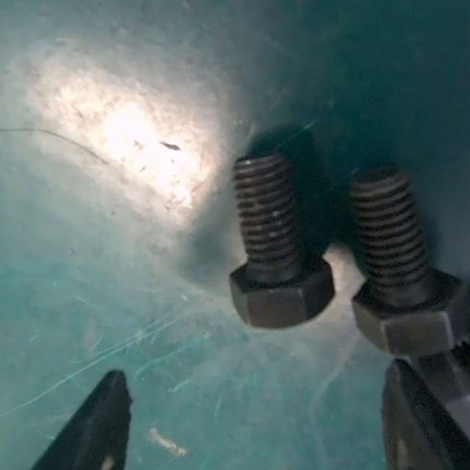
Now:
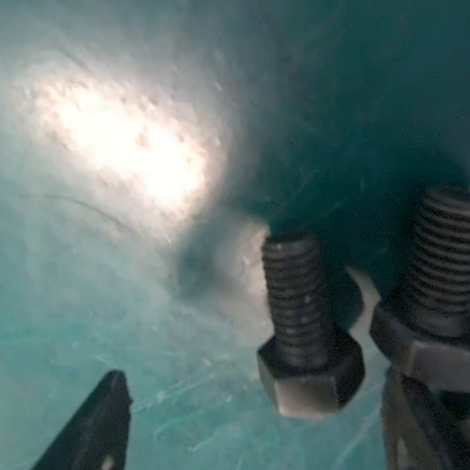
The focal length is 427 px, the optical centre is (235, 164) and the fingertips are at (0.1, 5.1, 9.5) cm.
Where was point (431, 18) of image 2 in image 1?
out of view
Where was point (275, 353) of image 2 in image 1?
[246, 272]
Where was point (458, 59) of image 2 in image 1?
out of view
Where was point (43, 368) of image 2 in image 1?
[24, 311]
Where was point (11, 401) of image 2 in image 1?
out of view
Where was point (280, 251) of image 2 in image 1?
[249, 166]
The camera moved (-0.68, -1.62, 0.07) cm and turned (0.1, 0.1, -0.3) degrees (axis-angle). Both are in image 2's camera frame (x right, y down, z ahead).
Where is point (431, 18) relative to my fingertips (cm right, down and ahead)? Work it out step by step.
Same point in image 1: out of view, so can't triangulate
Depth by eye ≈ 8.0 cm
Right of the camera ≈ 3.7 cm
Down from the camera ≈ -2.5 cm
From the fingertips = (right, down, depth) − fingertips = (3.7, -2.5, 8.0) − (0.1, 5.1, 9.5) = (3.6, -7.6, -1.5) cm
Between the fingers? no
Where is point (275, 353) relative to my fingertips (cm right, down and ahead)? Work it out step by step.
Same point in image 1: (246, 272)
Lens distortion: small
Corrected for the turn = (246, 272) rotated by (-0.1, -0.1, 0.3) degrees = (245, 273)
Shift in y = 273 − 353 = -80 px
Pixels from centre = 273 − 164 = 109 px
Depth = (focal length × move down − pixels from centre × move ahead) / shift = (427 × (-1.62) − 109 × 0.07) / (-80) = (-691.74 − 7.63) / (-80) = -699.37 / (-80) = 8.7 cm
Right of the camera ≈ 0.8 cm
Down from the camera ≈ 3.6 cm
From the fingertips = (right, down, depth) − fingertips = (0.8, 3.6, 8.7) − (0.1, 5.1, 9.5) = (0.7, -1.5, -0.8) cm
Between the fingers? maybe
